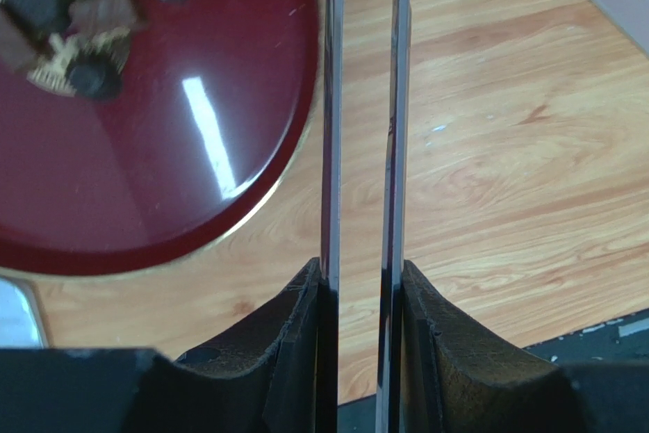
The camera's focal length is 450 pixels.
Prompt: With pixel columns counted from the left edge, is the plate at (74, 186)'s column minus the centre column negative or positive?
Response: negative

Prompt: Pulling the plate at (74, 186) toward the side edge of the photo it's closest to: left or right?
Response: left

